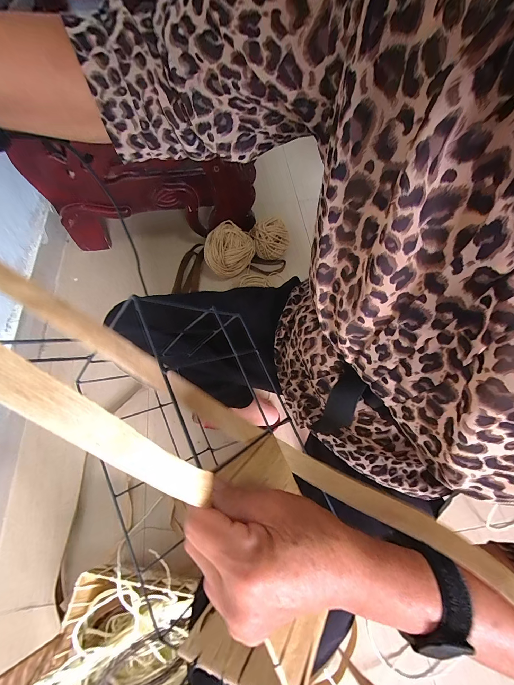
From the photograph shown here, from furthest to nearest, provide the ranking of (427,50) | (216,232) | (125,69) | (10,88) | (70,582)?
(216,232) → (70,582) → (125,69) → (10,88) → (427,50)

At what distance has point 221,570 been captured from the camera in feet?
0.508

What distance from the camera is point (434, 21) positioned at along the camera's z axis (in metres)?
0.122

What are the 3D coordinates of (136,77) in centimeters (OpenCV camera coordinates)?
(-9.9, -21.8, 22.5)

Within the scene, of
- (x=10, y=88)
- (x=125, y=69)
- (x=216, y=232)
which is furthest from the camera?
(x=216, y=232)

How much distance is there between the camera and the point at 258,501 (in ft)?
0.613

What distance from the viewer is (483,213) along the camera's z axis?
130 millimetres

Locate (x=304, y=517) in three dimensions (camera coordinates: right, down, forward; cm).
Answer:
(3.0, 11.3, 17.6)

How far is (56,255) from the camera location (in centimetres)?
101.5

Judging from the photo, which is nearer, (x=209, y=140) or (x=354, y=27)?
(x=354, y=27)

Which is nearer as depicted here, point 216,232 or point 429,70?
point 429,70

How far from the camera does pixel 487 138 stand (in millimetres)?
124

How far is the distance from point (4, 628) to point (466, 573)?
3.040 feet

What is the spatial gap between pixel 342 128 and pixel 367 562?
0.882ft

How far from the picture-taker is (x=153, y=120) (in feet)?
0.829

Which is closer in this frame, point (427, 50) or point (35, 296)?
point (427, 50)

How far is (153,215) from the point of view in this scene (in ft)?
3.254

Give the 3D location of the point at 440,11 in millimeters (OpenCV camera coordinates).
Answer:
(80, -145, 119)

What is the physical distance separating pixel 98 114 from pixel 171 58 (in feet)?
0.242

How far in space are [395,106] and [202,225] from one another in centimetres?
96.5

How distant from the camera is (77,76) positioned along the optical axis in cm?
21.1

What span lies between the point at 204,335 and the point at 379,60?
1.062ft

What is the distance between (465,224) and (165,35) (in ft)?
0.859
